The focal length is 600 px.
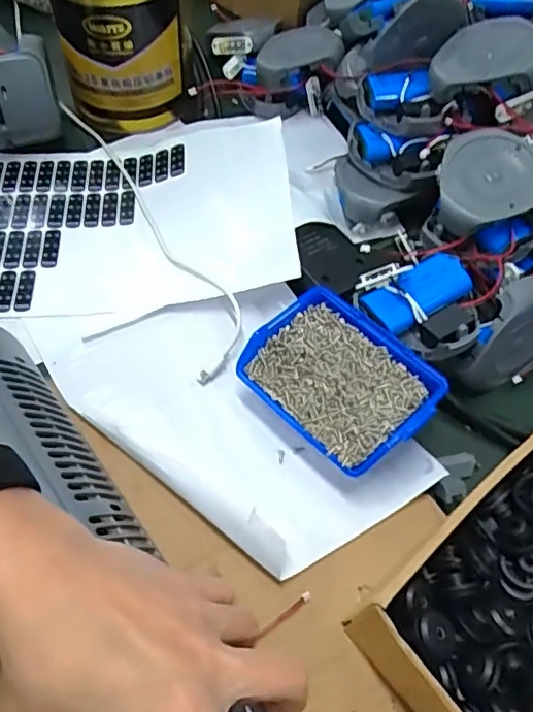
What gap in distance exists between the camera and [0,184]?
1.596 ft

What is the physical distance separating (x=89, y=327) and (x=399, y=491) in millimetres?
239

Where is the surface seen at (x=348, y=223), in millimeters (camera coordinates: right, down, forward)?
(65, -106, 492)

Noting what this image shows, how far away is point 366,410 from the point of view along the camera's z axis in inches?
14.33

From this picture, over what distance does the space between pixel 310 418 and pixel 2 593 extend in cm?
20.7

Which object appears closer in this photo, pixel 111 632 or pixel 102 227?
pixel 111 632

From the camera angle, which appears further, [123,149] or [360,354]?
[123,149]

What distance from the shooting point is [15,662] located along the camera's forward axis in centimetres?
21.1

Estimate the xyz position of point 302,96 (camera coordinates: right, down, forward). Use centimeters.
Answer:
(3.1, -23.4, 55.1)

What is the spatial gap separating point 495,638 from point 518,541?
0.05 metres

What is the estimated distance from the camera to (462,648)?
29.9 cm

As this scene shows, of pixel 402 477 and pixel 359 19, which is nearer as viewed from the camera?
pixel 402 477

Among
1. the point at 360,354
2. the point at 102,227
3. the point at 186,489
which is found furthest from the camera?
the point at 102,227

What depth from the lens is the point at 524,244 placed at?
440mm

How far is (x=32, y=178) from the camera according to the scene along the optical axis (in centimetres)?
49.4

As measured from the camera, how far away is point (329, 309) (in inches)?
15.78

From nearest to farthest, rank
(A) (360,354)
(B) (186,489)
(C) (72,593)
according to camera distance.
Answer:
(C) (72,593), (B) (186,489), (A) (360,354)

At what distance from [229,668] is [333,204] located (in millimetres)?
351

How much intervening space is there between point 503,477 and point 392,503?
2.87 inches

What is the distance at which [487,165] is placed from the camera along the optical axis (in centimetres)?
43.8

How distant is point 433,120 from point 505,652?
36.2 cm

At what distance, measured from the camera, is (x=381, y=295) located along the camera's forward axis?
1.326ft

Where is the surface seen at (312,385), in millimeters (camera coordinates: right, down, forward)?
(28, 19, 378)
